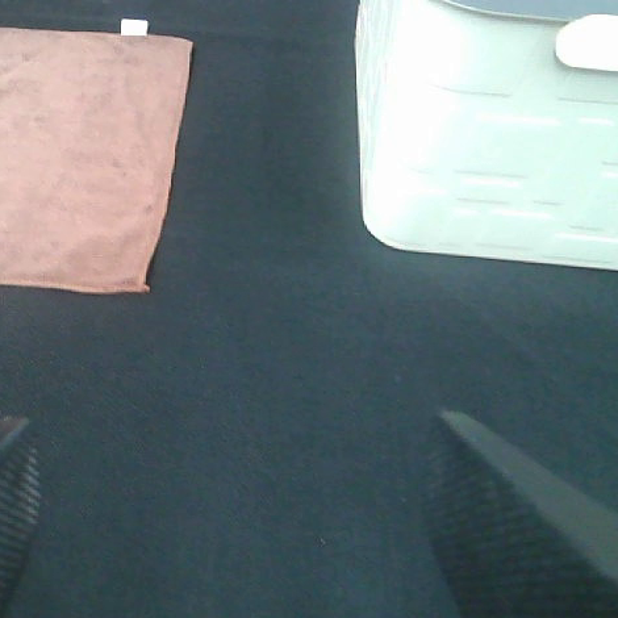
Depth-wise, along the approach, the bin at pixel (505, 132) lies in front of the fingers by twenty-seven centimetres.
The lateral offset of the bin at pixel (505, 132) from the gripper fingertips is sixteen centimetres to the right.
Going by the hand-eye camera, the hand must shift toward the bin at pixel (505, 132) up.
